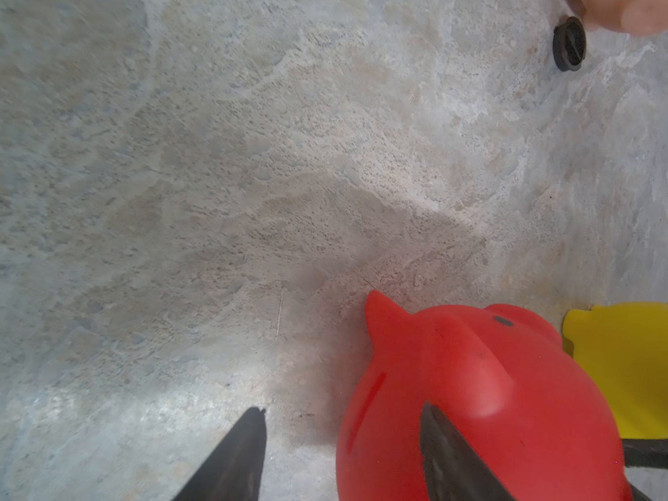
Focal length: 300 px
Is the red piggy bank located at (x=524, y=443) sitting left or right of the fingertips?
Right.

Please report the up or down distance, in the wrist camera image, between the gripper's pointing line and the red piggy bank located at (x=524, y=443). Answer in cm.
Down by 0.3 cm.

